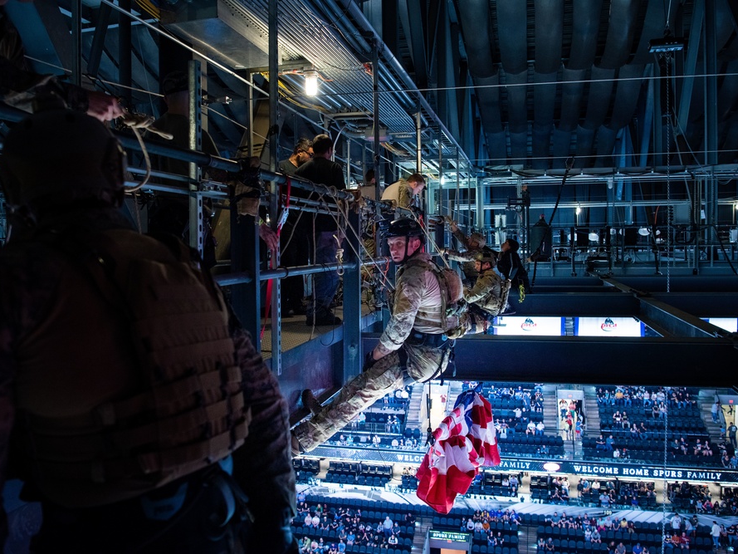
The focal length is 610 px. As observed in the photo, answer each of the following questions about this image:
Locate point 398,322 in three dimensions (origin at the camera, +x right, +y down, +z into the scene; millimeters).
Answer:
(227, 349, 4654)

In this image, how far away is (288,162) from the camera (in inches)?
233

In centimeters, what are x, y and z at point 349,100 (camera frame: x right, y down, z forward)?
(-24, -209, 721)

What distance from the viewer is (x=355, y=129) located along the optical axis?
8373mm

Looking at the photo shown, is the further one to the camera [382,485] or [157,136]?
[382,485]

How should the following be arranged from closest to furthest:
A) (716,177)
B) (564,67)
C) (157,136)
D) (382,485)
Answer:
(157,136) → (382,485) → (716,177) → (564,67)

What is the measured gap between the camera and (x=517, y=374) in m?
6.12

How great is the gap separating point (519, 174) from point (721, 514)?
779 centimetres

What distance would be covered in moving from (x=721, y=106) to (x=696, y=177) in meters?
6.95

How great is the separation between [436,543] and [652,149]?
14.4m

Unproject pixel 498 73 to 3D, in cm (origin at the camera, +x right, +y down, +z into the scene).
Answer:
(388, -611, 1833)

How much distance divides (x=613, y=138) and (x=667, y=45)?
13893 millimetres

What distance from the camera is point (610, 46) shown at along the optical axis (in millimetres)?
15237

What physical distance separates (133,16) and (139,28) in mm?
9005

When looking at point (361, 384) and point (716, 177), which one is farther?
point (716, 177)

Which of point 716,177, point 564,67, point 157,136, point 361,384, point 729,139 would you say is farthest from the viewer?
point 729,139

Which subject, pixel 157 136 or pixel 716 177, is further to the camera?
pixel 716 177

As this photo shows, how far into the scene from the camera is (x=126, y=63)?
7769 millimetres

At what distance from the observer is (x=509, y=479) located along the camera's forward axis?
12048 millimetres

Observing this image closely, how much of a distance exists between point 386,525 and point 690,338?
8.38 metres

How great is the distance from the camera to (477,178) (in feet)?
51.9

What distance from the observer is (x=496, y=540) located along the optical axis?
39.9 ft

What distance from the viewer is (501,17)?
46.4 ft
